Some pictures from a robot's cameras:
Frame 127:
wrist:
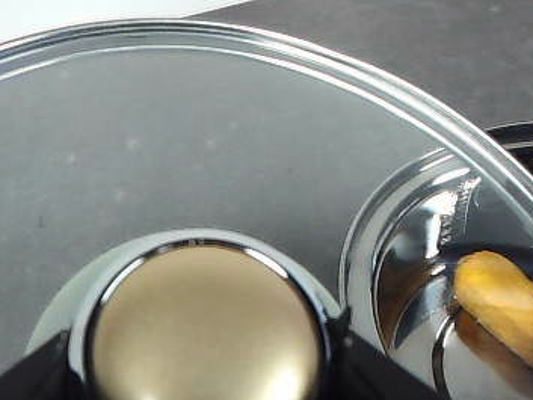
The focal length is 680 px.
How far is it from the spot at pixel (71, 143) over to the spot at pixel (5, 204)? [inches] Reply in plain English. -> Somewhere around 1.0 inches.
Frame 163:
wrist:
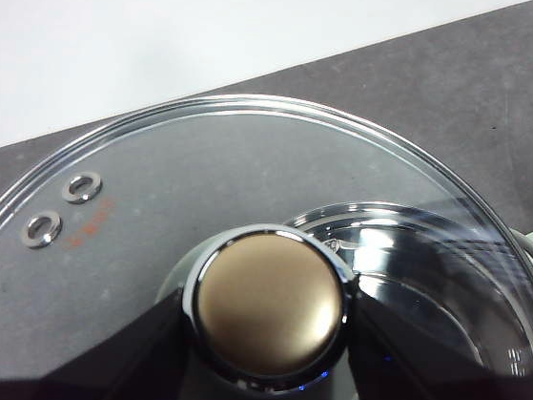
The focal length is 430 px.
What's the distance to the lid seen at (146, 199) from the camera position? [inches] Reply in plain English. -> About 7.2 inches.
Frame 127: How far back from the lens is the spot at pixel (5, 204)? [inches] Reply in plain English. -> 7.0 inches or so.
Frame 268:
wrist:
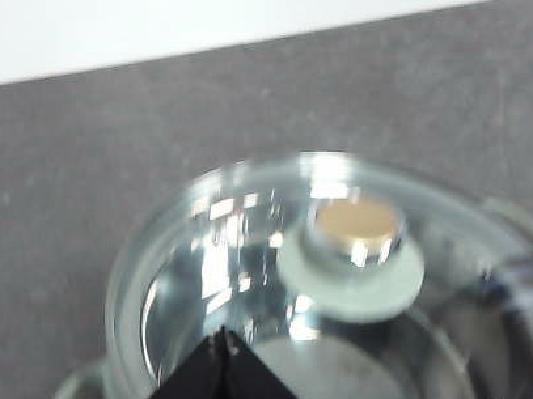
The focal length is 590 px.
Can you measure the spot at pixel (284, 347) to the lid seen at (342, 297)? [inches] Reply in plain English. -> Somewhere around 7.2 inches.
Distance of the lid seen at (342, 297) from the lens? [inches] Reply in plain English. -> Looks like 10.8 inches.
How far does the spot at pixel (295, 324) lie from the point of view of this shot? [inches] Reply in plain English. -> Around 17.7 inches.
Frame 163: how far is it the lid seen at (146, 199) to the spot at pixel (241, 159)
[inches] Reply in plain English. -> Best guess: 1.7 inches.
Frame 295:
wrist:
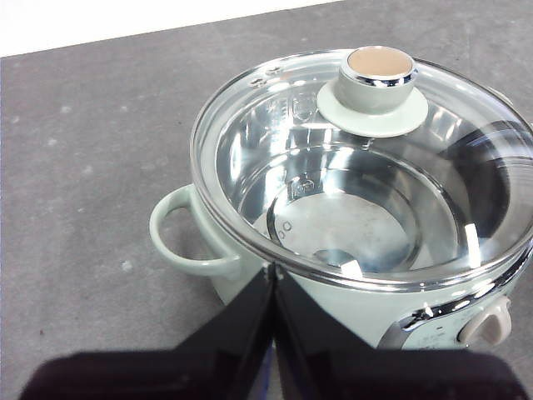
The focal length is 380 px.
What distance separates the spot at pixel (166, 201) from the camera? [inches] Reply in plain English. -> The camera is 10.0 inches from the spot at pixel (166, 201).
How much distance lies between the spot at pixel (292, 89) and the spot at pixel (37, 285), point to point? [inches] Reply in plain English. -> Roughly 11.6 inches in a straight line.
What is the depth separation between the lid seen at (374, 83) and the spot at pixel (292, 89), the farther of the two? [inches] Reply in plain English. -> Around 4.6 inches deeper.
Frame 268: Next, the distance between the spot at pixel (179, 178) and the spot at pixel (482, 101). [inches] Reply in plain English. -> That's roughly 15.5 inches.
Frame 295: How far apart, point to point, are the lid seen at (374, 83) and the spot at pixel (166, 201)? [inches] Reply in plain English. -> My estimate is 6.0 inches.
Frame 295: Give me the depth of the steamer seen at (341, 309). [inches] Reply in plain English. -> It's roughly 7.9 inches from the lens.
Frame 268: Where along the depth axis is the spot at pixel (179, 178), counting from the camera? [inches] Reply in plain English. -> Roughly 24.1 inches from the viewpoint.
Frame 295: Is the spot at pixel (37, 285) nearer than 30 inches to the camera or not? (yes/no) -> Yes.
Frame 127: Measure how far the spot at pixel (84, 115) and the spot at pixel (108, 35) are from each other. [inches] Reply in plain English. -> Looks like 1.0 inches.
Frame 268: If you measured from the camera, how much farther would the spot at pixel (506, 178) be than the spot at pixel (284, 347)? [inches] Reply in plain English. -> Depth difference is 7.8 inches.
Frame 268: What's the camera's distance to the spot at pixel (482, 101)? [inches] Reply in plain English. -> 29.9 inches, roughly.
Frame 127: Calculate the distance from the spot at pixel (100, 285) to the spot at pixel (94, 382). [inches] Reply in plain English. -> approx 0.6 inches
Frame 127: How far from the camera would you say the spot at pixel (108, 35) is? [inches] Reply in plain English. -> Approximately 7.6 inches.
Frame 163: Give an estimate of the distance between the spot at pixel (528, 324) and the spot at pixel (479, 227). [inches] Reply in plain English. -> It's about 1.6 inches.
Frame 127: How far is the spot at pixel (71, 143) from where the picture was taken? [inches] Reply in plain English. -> Around 7.3 inches.
